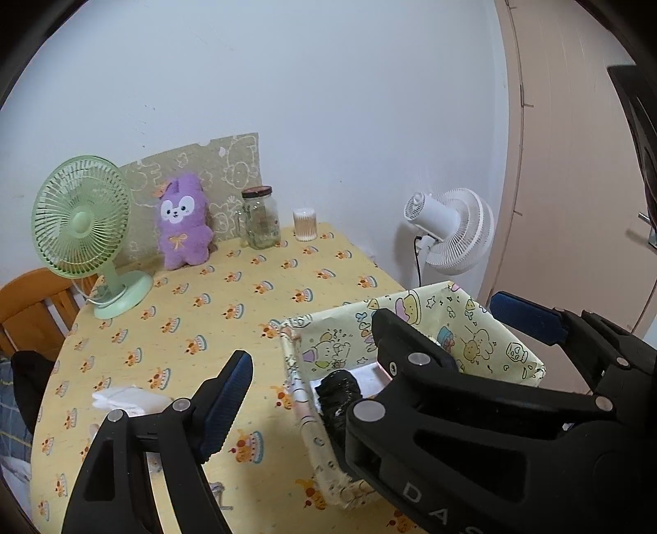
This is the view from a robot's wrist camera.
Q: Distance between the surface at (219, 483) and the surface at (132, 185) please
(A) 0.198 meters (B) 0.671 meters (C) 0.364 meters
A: B
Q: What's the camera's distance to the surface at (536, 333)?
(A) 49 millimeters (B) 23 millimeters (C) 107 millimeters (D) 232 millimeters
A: C
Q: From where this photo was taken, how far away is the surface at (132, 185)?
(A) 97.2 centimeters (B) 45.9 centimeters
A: B
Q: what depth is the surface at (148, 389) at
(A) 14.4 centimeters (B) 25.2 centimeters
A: B
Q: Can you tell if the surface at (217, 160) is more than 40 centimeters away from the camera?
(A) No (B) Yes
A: B
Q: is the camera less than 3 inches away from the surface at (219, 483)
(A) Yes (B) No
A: B
